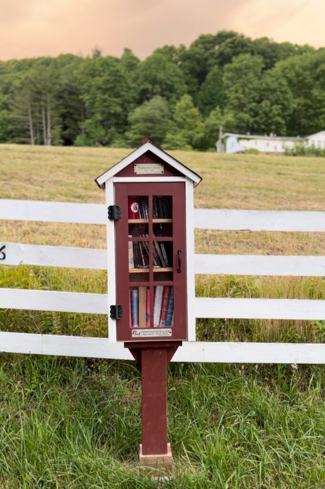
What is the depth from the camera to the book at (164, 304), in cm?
269.3
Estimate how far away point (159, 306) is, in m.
2.688
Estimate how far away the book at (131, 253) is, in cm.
270.1
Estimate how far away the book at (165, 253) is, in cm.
270.3
